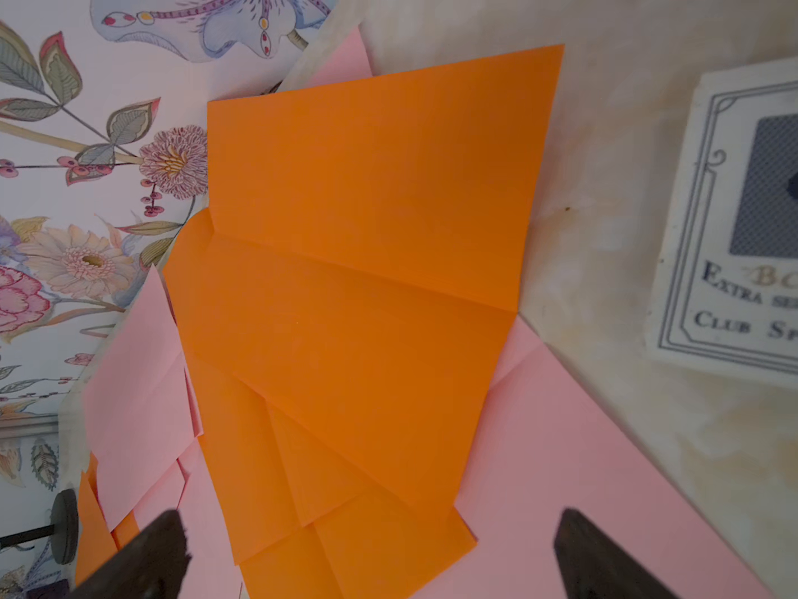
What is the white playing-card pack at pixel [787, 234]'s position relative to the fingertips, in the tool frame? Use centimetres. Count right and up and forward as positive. (+12.5, +6.0, +5.1)
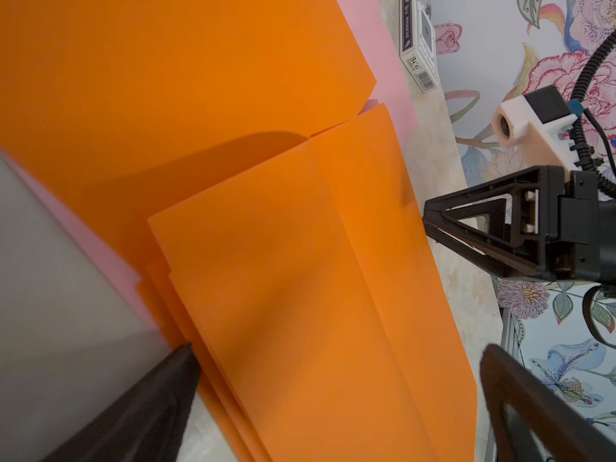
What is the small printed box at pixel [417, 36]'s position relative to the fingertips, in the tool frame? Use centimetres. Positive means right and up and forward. (+8.5, +9.4, +29.4)
